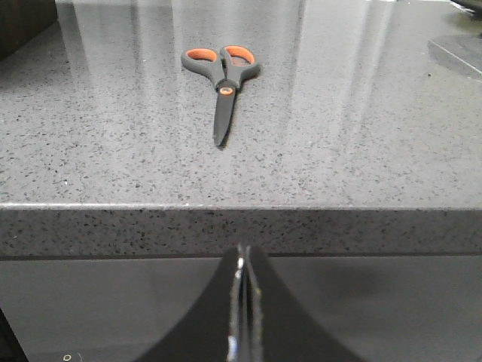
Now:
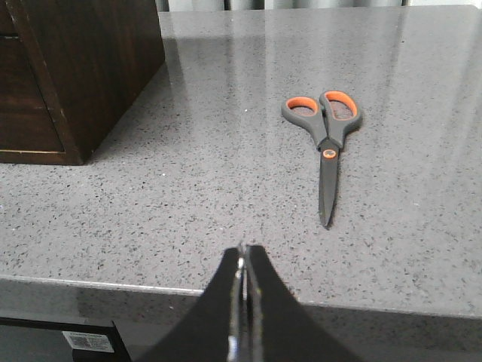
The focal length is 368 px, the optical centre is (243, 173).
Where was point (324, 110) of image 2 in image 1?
[223, 59]
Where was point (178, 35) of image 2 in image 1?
[76, 2]
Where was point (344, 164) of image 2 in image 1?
[241, 102]
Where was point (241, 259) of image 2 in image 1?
on the gripper
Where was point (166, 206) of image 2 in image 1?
[44, 135]
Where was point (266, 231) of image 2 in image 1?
[158, 153]
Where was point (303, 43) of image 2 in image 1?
[207, 14]
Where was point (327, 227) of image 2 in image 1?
[220, 148]
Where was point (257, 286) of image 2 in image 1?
on the gripper
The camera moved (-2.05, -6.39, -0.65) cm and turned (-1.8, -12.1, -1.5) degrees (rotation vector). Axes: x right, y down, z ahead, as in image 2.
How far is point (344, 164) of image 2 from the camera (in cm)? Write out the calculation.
Same point in image 1: (241, 102)
Lens distortion: small
Corrected for the turn = (241, 102) rotated by (1.8, 12.1, 1.5) degrees = (322, 89)
Disparity in y = 89 − 164 = -75 px
Pixels from centre = 89 − 173 = -84 px
Depth = (focal length × move down − pixels from centre × move ahead) ÷ disparity = (368 × (-6.39) − (-84) × (-0.65)) ÷ (-75) = (-2351.52 − 54.6) ÷ (-75) = -2406.12 ÷ (-75) = 32.1 cm
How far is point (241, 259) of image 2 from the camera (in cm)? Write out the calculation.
Same point in image 1: it moves with the camera, so can't triangulate
Depth by eye ≈ 10.2 cm
